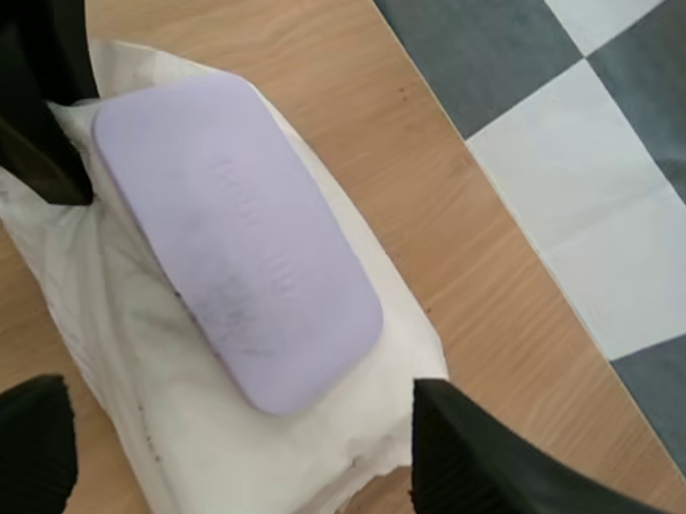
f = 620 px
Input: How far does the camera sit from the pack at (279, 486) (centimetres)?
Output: Around 19.3 cm.
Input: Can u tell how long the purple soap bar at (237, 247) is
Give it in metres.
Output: Around 0.117 m.
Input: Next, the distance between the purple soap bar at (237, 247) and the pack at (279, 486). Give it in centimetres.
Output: Around 7.7 cm.
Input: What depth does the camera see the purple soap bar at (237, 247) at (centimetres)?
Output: Around 20.2 cm.
